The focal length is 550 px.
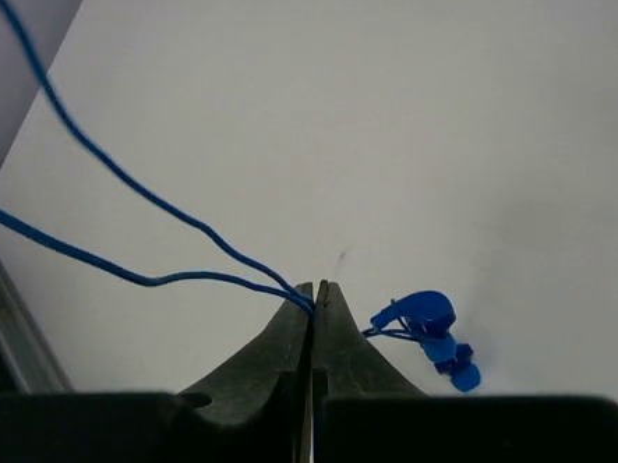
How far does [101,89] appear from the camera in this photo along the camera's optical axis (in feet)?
1.561

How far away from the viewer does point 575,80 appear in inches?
8.61

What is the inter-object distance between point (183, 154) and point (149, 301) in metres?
0.101

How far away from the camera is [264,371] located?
8.8cm

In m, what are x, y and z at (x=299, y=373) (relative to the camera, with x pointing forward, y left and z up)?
(0.089, 0.002, -0.023)

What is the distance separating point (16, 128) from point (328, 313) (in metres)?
0.618

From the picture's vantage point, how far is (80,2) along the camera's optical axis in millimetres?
608

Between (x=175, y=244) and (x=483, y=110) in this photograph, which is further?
(x=175, y=244)

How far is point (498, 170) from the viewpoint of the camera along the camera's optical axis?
0.231 meters

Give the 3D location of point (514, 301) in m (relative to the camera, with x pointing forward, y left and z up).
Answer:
(0.214, -0.081, -0.028)

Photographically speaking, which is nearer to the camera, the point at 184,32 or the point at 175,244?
the point at 175,244

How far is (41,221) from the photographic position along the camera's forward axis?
48.8 centimetres

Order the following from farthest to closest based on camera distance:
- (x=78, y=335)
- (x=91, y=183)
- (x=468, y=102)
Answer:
(x=91, y=183), (x=78, y=335), (x=468, y=102)

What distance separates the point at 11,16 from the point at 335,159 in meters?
0.454

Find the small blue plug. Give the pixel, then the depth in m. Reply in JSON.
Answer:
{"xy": [433, 336], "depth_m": 0.200}

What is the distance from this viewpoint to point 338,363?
0.091 m

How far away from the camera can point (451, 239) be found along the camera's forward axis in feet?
0.781

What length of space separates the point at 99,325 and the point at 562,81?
1.087ft
